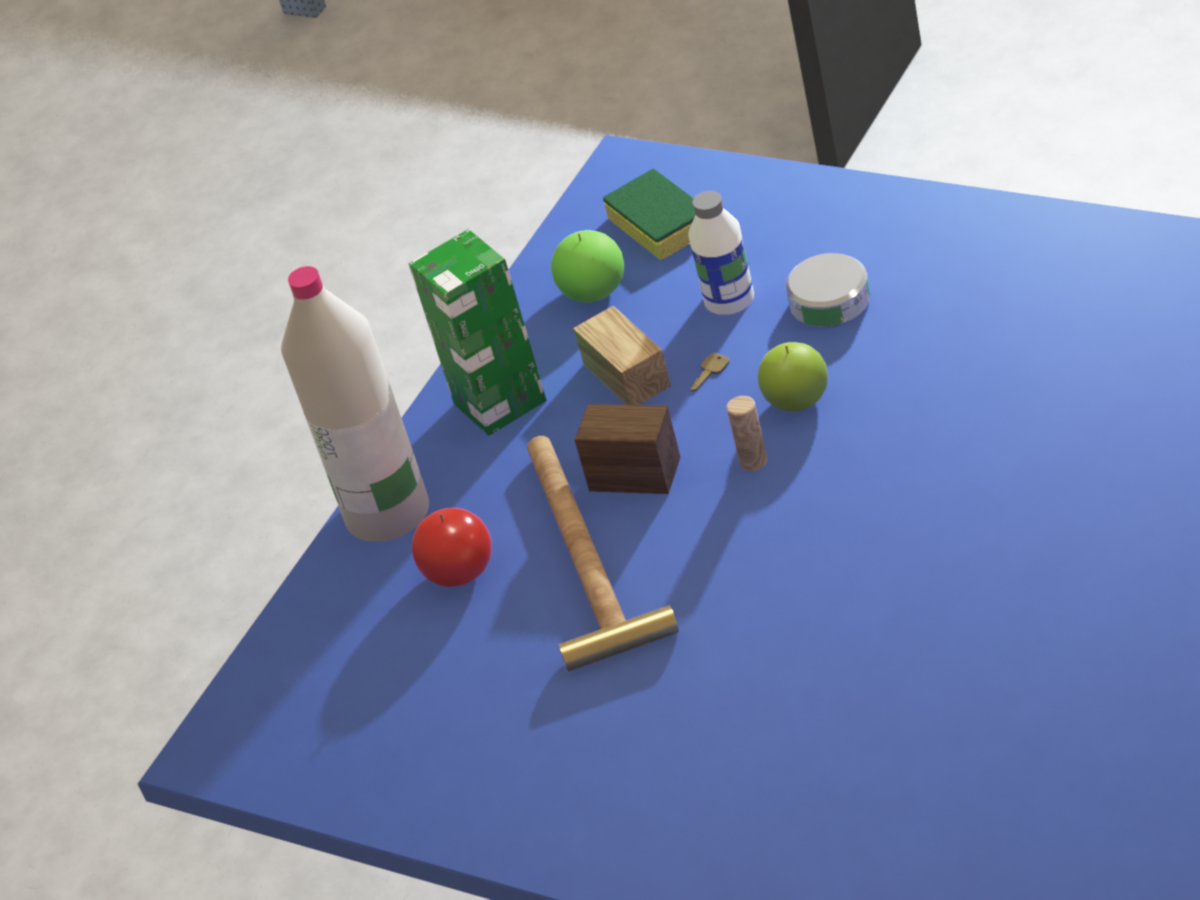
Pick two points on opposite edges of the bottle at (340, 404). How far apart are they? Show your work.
Physical size ≈ 8.6 cm
Edge pixels: (305, 417), (390, 387)
Size in pixels = √((390 - 305)² + (417 - 387)²) = 90 px
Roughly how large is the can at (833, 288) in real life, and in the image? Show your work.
Physical size ≈ 8.2 cm
Edge pixels: (788, 298), (867, 282)
Size in pixels = √((867 - 788)² + (298 - 282)²) = 81 px
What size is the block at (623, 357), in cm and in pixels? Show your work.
Physical size ≈ 10.9 cm
Edge pixels: (585, 321), (659, 391)
Size in pixels = √((659 - 585)² + (391 - 321)²) = 102 px
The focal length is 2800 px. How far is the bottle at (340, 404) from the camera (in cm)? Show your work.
Depth = focal length × physical size / size in pixels = 2800 × 8.6 / 90 = 267.6 cm
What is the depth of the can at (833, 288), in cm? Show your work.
Depth = focal length × physical size / size in pixels = 2800 × 8.2 / 81 = 283.5 cm
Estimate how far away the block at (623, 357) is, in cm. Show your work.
Depth = focal length × physical size / size in pixels = 2800 × 10.9 / 102 = 299.2 cm
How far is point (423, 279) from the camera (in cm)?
278.0
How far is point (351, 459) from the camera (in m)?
2.718
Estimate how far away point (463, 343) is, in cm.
279.3
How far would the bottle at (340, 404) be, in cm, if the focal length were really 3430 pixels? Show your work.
Depth = focal length × physical size / size in pixels = 3430 × 8.6 / 90 = 327.8 cm
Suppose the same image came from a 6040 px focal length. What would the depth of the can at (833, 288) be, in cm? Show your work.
Depth = focal length × physical size / size in pixels = 6040 × 8.2 / 81 = 611.5 cm
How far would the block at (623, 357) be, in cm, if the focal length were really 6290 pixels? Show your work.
Depth = focal length × physical size / size in pixels = 6290 × 10.9 / 102 = 672.2 cm
